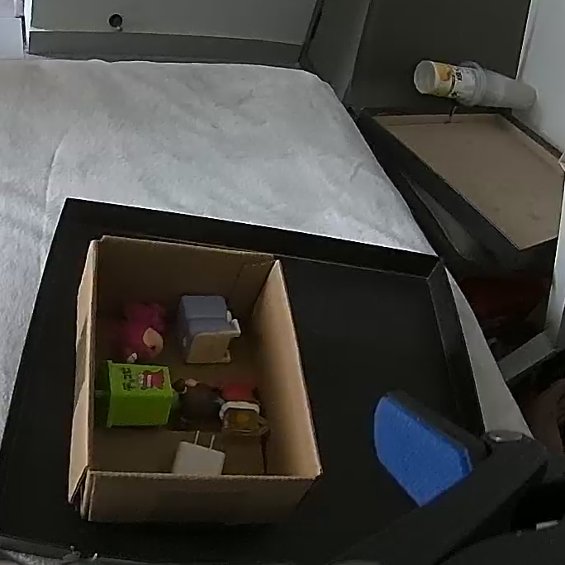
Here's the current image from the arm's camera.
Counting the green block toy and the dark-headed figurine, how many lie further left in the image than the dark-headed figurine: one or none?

one

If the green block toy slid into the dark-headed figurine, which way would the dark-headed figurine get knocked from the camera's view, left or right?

right

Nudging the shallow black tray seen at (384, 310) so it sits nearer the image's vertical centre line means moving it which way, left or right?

left

